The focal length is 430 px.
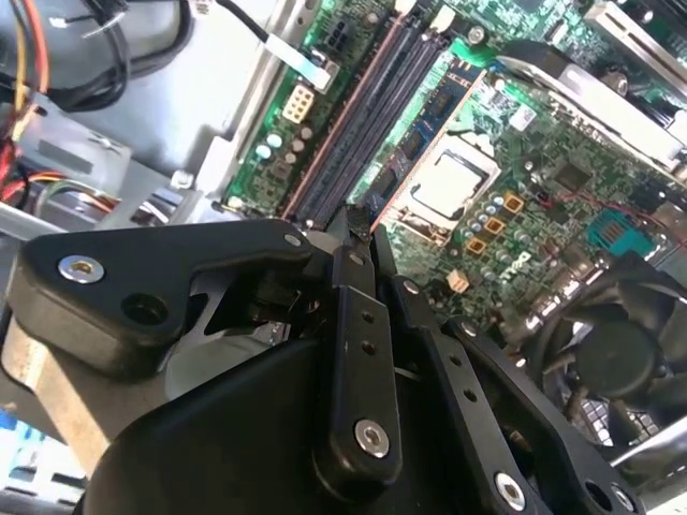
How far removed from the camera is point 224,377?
71mm

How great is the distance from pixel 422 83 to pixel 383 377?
20.5 centimetres

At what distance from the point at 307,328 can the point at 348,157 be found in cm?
17.1

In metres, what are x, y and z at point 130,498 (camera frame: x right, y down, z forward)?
(-0.024, 0.028, 0.048)

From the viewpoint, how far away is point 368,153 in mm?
258

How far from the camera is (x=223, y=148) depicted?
10.47 inches

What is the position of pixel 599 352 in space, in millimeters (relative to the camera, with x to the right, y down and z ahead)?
(142, 53, 233)

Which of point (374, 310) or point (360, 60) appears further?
point (360, 60)

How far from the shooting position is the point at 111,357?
64 mm

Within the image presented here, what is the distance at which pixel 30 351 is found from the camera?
6.7 centimetres

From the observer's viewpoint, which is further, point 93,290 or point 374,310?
point 374,310

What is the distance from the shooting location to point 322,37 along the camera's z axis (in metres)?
0.23

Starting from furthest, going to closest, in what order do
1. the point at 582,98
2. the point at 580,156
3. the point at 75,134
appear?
the point at 580,156 → the point at 75,134 → the point at 582,98

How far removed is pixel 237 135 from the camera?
10.48 inches

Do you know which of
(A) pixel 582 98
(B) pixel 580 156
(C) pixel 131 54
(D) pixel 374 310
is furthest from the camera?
(B) pixel 580 156

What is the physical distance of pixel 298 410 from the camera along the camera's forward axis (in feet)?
0.23

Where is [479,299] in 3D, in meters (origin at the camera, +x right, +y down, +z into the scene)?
(0.105, 0.033, 0.324)

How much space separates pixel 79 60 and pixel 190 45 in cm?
6.6

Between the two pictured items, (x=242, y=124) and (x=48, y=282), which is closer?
(x=48, y=282)

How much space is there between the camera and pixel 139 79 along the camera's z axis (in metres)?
0.26

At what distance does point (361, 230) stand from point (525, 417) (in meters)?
0.08

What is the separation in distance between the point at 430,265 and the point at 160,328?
0.846ft

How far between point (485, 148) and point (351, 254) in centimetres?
17.3
